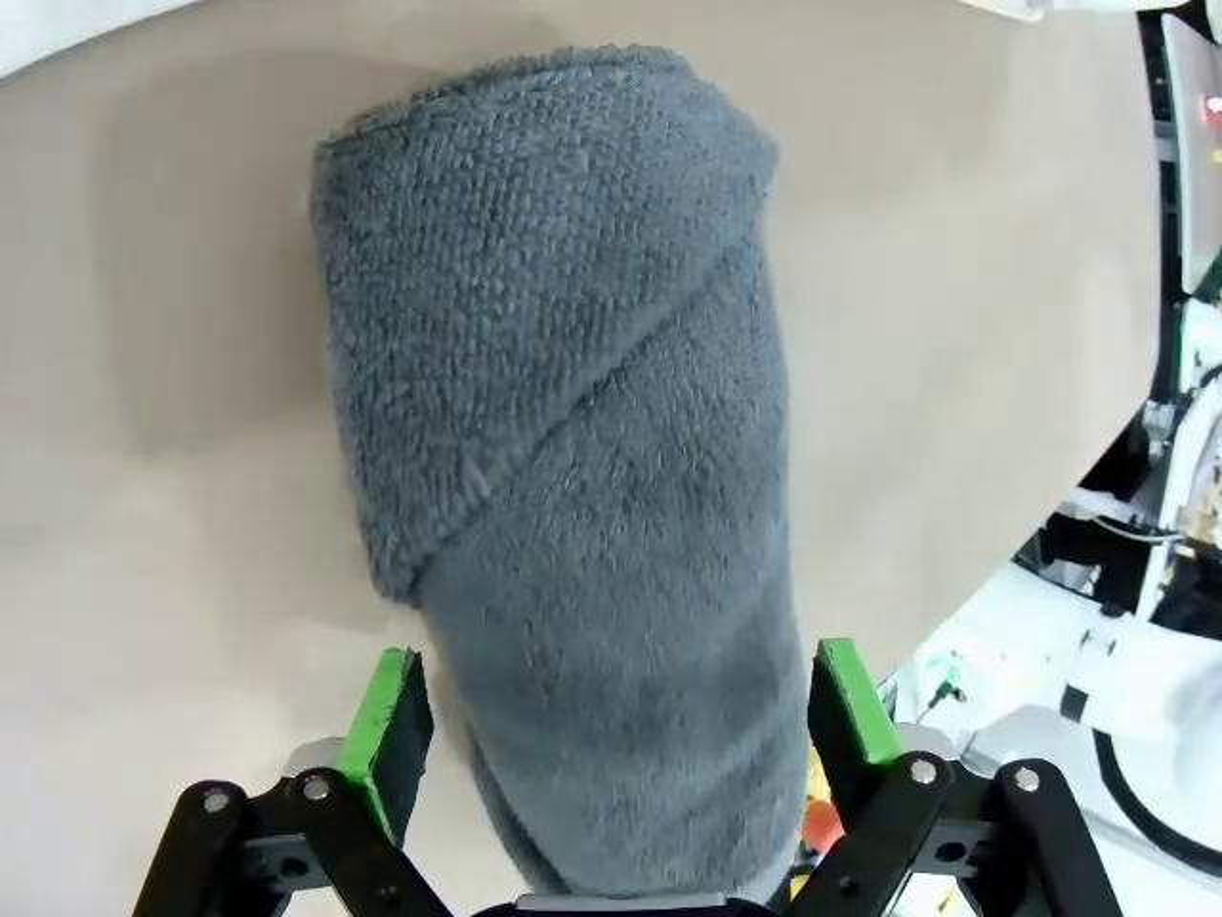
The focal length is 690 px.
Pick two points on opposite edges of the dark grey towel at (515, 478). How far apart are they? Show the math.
Actual span ≈ 8.6 cm
Endpoints: (351, 488), (788, 462)
Apparent span = √((788 - 351)² + (488 - 462)²) = 438 px
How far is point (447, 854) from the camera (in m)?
0.202
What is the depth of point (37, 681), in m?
0.121
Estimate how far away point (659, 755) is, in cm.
13.6
